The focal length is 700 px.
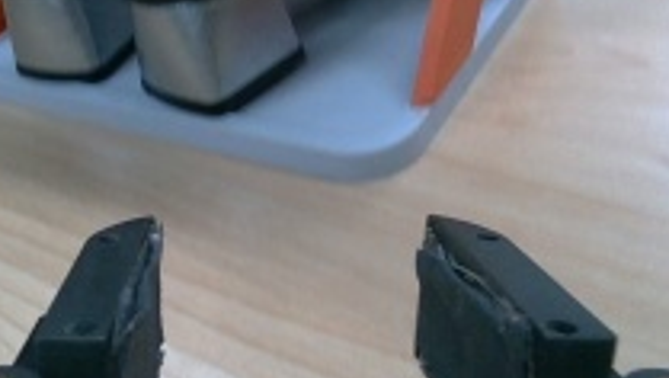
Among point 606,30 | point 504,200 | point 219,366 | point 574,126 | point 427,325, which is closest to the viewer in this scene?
point 427,325

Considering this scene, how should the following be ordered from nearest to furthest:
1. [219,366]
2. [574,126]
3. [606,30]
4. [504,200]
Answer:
[219,366] → [504,200] → [574,126] → [606,30]

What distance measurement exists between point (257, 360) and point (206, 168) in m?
0.09

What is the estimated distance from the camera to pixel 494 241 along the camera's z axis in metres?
0.10

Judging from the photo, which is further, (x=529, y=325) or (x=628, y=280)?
(x=628, y=280)

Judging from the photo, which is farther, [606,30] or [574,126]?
[606,30]

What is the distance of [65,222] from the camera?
0.24 m

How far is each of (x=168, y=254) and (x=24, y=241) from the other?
58 mm

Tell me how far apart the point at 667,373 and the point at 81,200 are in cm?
21.5

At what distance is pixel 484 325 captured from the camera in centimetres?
8.4

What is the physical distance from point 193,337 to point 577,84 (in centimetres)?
15.8

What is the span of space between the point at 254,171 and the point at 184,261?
46 millimetres

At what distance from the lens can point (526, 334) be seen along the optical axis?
7.6 centimetres

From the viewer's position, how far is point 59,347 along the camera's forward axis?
0.07 m

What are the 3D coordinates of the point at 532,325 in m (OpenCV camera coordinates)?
(0.021, 0.015, 0.077)

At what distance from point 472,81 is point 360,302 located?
0.358 ft

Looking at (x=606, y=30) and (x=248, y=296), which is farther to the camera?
(x=606, y=30)

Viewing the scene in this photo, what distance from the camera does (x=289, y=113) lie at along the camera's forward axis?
0.25m

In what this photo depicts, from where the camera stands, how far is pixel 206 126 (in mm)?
254

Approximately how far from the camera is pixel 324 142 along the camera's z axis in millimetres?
234

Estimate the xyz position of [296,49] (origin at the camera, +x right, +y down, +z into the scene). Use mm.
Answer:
(-16, -53, 272)

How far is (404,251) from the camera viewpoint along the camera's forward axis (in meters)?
0.21

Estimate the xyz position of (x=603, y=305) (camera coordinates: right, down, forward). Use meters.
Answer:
(0.066, 0.030, 0.184)
